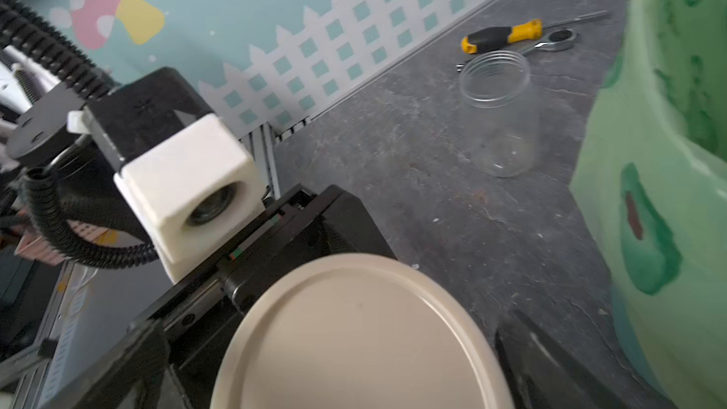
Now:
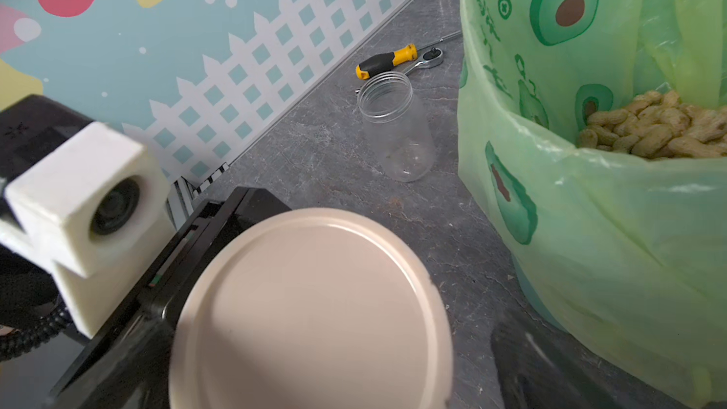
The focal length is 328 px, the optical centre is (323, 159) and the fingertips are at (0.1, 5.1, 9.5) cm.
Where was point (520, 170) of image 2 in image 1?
[675, 212]
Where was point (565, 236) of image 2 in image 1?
[716, 304]
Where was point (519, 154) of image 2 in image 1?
[682, 193]
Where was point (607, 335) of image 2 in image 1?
out of view
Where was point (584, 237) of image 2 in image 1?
out of view
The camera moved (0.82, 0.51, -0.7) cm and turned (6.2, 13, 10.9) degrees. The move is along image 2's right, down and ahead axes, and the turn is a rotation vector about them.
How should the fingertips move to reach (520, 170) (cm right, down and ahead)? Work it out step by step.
Same point in image 1: (675, 212)
Lens distortion: small
Corrected for the turn = (675, 212) rotated by (-6.2, -13, -10.9) degrees = (553, 186)
Disparity in x = 553 - 520 = 33 px
Pixels from centre = 553 - 323 = 230 px
Depth = (focal length · move right - pixels from centre · move ahead) / disparity = (328 · 0.82 - 230 · (-0.7)) / 33 = (268.96 - (-161)) / 33 = 429.96 / 33 = 13.0 cm
Right of the camera = (x - centre x) · depth / focal length = (520 - 323) · 13.0 / 328 = 7.8 cm
Down from the camera = (y - centre y) · depth / focal length = (170 - 159) · 13.0 / 328 = 0.4 cm
From the fingertips = (right, down, depth) - fingertips = (7.8, 0.4, 13.0) - (0.1, 5.1, 9.5) = (7.7, -4.7, 3.5) cm
If I closed now, would that point be between the fingertips? no
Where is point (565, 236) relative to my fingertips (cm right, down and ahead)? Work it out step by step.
Same point in image 1: (716, 304)
Lens distortion: small
Corrected for the turn = (716, 304) rotated by (-6.2, -13, -10.9) degrees = (600, 254)
Disparity in x = 600 - 565 = 35 px
Pixels from centre = 600 - 323 = 277 px
Depth = (focal length · move right - pixels from centre · move ahead) / disparity = (328 · 0.82 - 277 · (-0.7)) / 35 = (268.96 - (-193.9)) / 35 = 462.86 / 35 = 13.2 cm
Right of the camera ≈ 9.8 cm
Down from the camera ≈ 2.9 cm
From the fingertips = (right, down, depth) - fingertips = (9.8, 2.9, 13.2) - (0.1, 5.1, 9.5) = (9.7, -2.2, 3.7) cm
If I closed now, would that point be between the fingertips? no
